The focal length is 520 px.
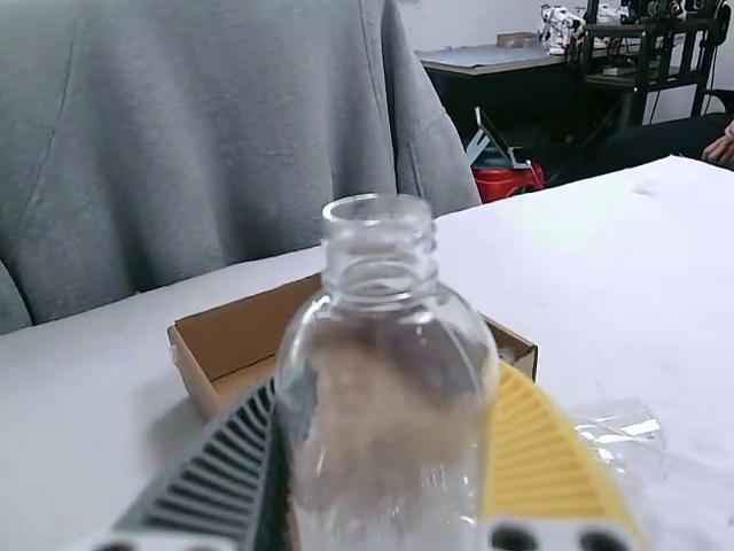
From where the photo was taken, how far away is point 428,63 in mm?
1795

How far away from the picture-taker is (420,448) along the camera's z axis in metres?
0.094

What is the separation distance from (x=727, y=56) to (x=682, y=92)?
0.194m

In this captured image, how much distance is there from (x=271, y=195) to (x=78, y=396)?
234mm

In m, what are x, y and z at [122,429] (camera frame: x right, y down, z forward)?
(-0.141, 0.088, 0.299)

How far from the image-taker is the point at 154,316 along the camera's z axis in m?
0.405

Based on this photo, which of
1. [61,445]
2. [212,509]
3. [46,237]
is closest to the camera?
[212,509]

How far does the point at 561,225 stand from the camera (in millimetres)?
497

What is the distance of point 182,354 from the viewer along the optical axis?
0.992 feet

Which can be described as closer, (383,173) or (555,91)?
(383,173)

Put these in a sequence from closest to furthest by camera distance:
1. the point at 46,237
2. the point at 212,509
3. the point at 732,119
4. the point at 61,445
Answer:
the point at 212,509 → the point at 61,445 → the point at 46,237 → the point at 732,119

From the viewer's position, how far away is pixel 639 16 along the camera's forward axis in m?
1.482

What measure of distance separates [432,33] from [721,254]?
186.0 cm

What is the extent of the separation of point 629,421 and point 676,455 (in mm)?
27

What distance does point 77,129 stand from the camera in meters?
0.404

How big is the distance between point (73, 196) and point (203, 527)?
416 mm

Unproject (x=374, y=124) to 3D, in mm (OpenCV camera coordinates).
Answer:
(7, -147, 500)

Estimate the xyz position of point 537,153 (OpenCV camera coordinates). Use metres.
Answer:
(0.558, -0.406, 1.703)

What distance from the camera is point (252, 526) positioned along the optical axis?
0.079 meters

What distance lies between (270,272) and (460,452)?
38.2cm

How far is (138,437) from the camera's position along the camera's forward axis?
11.52 inches

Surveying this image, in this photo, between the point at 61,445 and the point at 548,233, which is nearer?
the point at 61,445

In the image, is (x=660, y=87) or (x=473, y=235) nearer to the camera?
(x=473, y=235)
